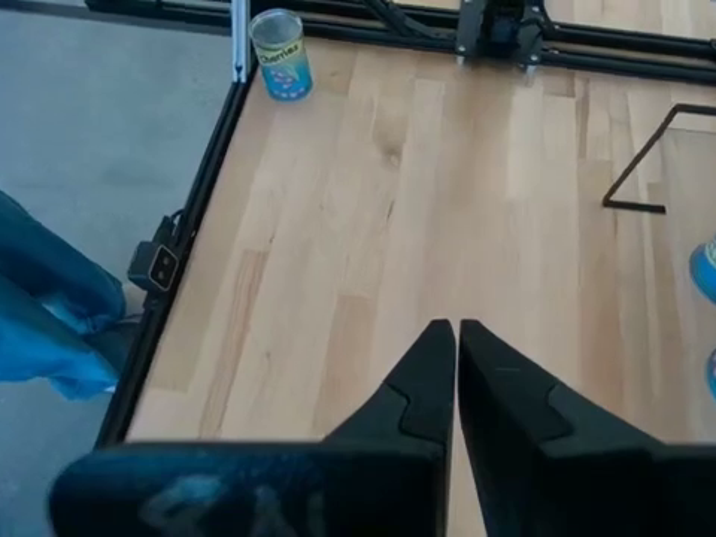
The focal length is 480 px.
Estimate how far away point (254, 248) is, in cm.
59.6
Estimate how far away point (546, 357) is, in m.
0.547
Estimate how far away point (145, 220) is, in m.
1.558
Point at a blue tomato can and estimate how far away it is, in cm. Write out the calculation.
Pixel: (275, 24)
Opposite edges: (259, 59), (304, 51)
Apparent size = sqrt((304 - 259)^2 + (59 - 51)^2) = 46 px
Real size: about 6.1 cm
Distance = focal length * real size / apparent size = 480 * 6.1 / 46 = 63.7 cm
